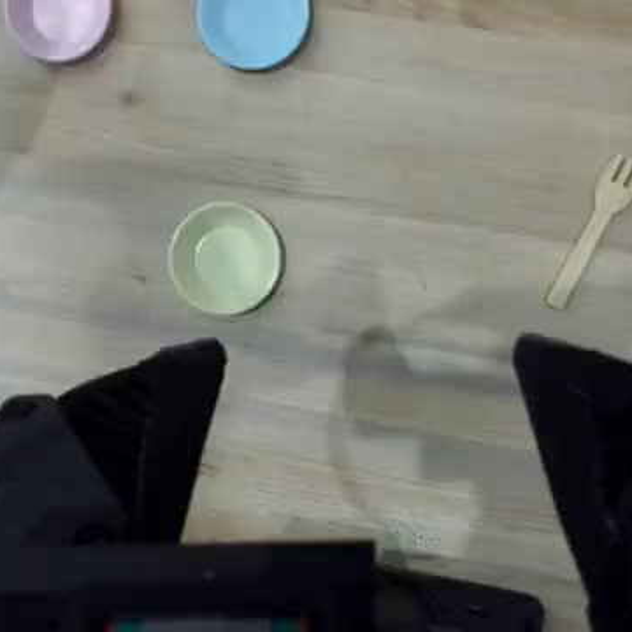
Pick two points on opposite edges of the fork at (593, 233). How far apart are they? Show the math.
Actual size: about 11.4 cm
Edge pixels: (556, 308), (631, 157)
Size in pixels = sqrt((631 - 556)^2 + (308 - 157)^2) = 169 px
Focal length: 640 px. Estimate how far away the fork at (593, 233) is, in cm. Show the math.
Distance from the camera = focal length * actual size / size in pixels = 640 * 11.4 / 169 = 43.2 cm
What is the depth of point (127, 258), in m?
0.462
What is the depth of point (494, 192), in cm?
44.3
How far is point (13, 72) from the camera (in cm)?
47.0
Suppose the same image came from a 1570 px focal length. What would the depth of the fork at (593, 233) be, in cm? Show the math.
Distance from the camera = focal length * actual size / size in pixels = 1570 * 11.4 / 169 = 105.9 cm
